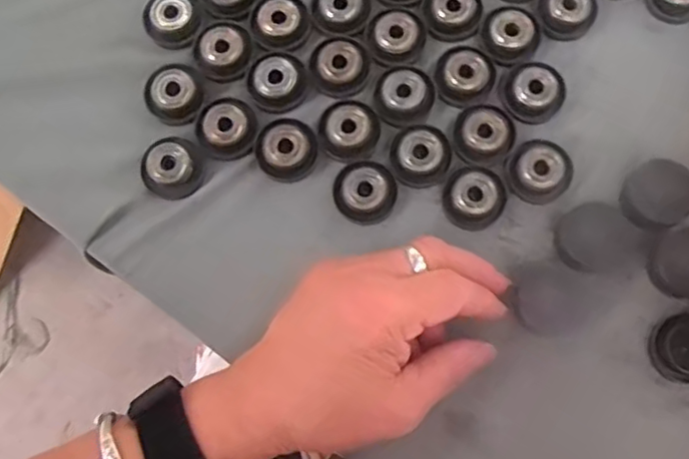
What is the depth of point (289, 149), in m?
0.313
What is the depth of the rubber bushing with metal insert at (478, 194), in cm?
31.0
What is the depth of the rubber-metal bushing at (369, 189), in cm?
31.1
